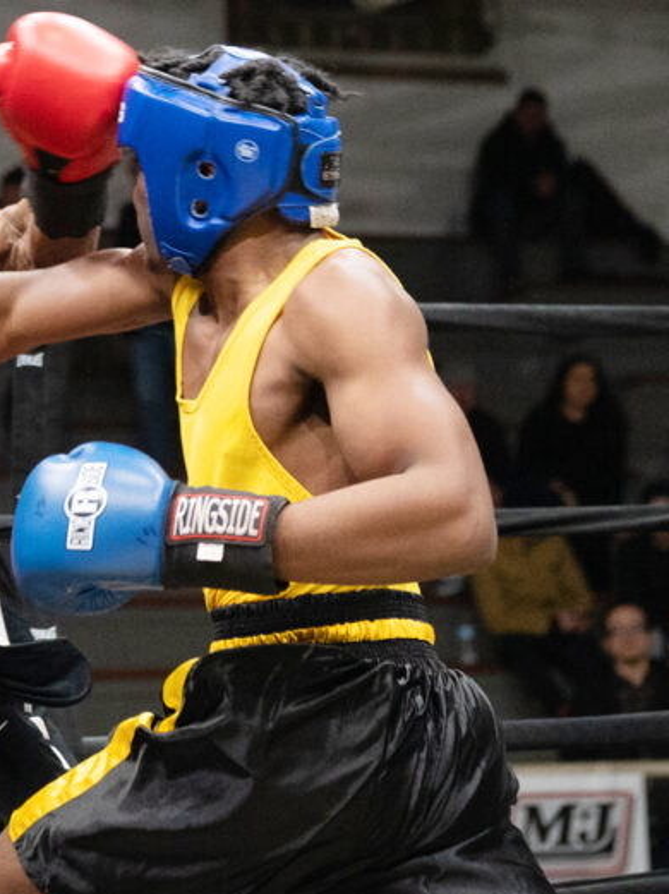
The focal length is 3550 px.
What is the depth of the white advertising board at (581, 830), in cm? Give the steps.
Opposite edges: (515, 822), (649, 822)
Real span ≈ 24.8 cm
Span in pixels = 649 - 515 = 134 px
Depth = focal length · real span / span in pixels = 3550 · 24.8 / 134 = 657.0 cm
